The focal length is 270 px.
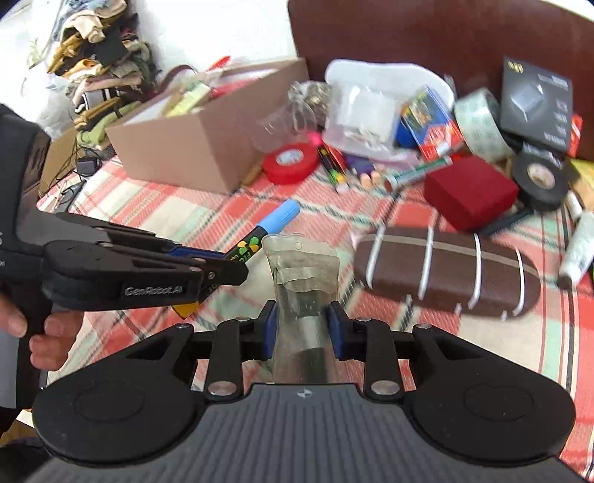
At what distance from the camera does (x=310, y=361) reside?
114 millimetres

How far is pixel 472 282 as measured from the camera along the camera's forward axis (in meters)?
0.165

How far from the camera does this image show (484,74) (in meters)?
0.270

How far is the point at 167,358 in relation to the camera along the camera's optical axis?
6.5 centimetres

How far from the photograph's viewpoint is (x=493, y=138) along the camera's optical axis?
0.245 m

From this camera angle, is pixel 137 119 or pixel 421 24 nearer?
pixel 421 24

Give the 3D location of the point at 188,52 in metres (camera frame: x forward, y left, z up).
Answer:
(0.532, 0.293, 0.469)

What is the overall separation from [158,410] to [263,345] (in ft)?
0.155

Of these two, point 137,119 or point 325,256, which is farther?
point 137,119

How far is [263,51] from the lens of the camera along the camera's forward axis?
1.487 ft

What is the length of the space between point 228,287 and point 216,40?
0.552 metres

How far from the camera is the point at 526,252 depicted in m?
0.204

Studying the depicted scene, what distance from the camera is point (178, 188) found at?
392 millimetres

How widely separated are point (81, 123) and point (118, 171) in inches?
12.73

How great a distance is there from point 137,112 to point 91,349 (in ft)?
1.487

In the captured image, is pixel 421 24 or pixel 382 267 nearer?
pixel 382 267

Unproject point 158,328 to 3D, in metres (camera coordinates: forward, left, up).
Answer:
(0.222, 0.136, -0.081)
